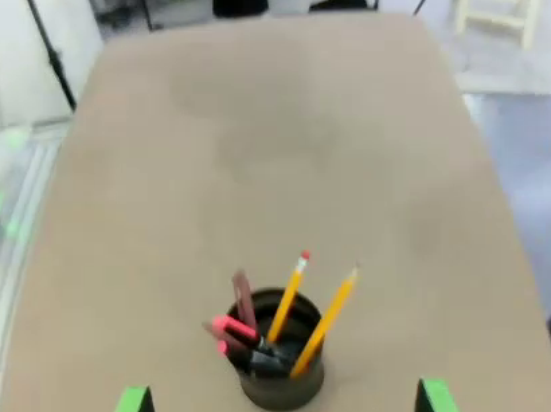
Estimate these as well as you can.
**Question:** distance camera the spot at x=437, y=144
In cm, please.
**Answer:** Around 62.7cm.

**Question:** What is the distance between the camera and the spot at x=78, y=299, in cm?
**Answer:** Around 52.2cm.

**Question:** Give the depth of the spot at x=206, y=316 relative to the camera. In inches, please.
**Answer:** Around 19.6in.

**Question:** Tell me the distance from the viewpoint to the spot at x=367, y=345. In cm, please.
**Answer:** Around 46.3cm.

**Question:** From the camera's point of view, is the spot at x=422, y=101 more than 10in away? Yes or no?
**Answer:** Yes.

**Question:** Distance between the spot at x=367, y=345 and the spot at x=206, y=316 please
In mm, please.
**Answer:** Around 169mm.

